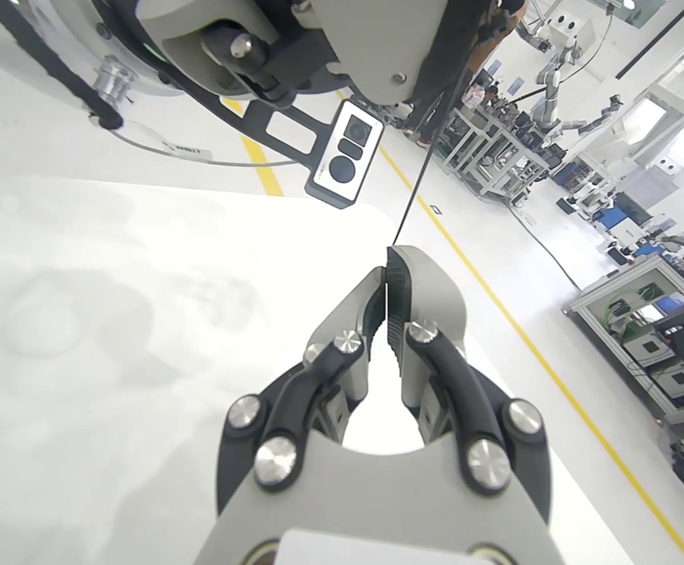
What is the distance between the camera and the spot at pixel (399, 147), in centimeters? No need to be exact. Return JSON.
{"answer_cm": 310}
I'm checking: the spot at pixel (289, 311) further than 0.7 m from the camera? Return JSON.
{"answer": false}
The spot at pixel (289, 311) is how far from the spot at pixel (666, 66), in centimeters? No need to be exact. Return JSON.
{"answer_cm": 645}
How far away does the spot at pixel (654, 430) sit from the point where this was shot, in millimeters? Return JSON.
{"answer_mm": 2082}
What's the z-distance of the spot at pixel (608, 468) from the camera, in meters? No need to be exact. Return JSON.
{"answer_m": 1.55}
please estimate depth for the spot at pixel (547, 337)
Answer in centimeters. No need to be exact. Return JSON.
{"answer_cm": 213}
